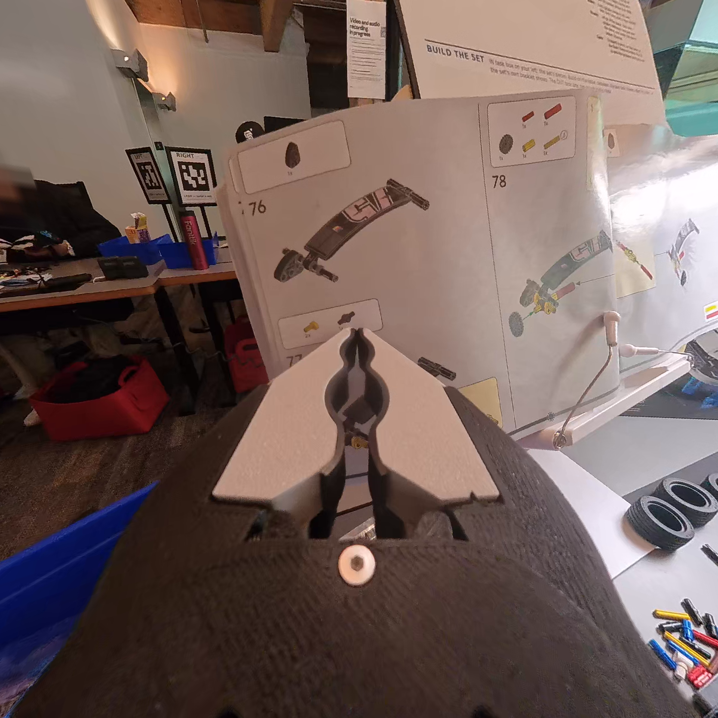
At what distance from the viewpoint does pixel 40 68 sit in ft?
8.741

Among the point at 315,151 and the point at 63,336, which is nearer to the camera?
the point at 315,151

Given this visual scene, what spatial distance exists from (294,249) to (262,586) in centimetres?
13.8

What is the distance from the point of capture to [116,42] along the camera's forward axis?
10.673 feet

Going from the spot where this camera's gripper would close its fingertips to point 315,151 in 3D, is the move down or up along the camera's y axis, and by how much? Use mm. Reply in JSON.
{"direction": "up", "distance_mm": 84}

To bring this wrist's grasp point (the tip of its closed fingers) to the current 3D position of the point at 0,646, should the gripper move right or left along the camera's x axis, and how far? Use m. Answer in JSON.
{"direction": "left", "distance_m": 0.238}

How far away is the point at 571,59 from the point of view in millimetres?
214

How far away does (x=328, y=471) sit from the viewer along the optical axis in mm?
70

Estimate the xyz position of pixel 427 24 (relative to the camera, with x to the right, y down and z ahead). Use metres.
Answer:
(0.040, -0.195, 0.176)

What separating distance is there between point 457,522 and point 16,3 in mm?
4776

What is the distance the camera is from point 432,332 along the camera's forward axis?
171 millimetres

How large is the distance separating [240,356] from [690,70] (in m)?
6.573

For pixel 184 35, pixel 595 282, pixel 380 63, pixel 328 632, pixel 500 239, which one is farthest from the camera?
pixel 184 35

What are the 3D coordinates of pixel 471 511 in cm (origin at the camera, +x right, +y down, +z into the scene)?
(2.3, 3.1, 6.2)

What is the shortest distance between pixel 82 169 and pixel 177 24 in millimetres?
3412

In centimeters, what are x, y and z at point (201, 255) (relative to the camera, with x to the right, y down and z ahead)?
(-64.2, -42.1, 122.3)

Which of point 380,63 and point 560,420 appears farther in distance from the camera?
point 380,63

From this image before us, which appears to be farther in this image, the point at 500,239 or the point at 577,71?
the point at 577,71

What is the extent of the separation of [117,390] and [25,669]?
5.078 ft

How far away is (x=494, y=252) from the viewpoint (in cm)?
17.3

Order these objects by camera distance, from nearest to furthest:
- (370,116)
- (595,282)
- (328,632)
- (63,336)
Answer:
(328,632) < (370,116) < (595,282) < (63,336)

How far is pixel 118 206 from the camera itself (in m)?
3.316

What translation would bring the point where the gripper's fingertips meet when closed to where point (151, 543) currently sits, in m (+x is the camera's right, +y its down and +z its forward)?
(-0.039, 0.049, -0.096)

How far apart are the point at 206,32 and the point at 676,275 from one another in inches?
269.37

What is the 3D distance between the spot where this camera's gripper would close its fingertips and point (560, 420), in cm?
15.3

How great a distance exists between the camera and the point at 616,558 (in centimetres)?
28.0

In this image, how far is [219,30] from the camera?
4645mm
